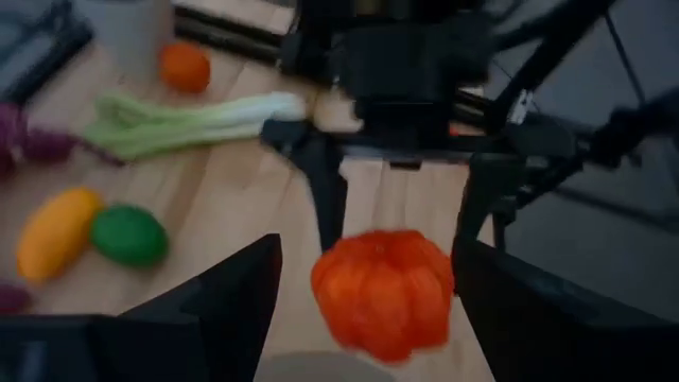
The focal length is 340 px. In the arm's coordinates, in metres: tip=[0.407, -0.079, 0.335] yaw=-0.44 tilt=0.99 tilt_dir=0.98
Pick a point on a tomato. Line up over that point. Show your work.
Tomato: at (383, 292)
Going straight down, the gripper lands at: (327, 321)
Error right in the image ≈ 0.024 m
Error up in the image ≈ 0.011 m
Image right, in the arm's axes = (cos(yaw), sin(yaw)) = (cos(-0.44), sin(-0.44)) = (0.905, -0.426)
Image up, in the arm's axes = (-sin(yaw), cos(yaw)) = (0.426, 0.905)
Move = error right * image right + error up * image up = 0.024 * (0.905, -0.426) + 0.011 * (0.426, 0.905) = (0.026, 0.000) m
Goal = tip + move = (0.407, -0.079) + (0.026, 0.000) = (0.433, -0.079) m
Length of the move = sqrt(0.026^2 + 0.000^2) = 0.026 m
Lined up already (within 0.02 m)? 0.026 >= 0.02, so no
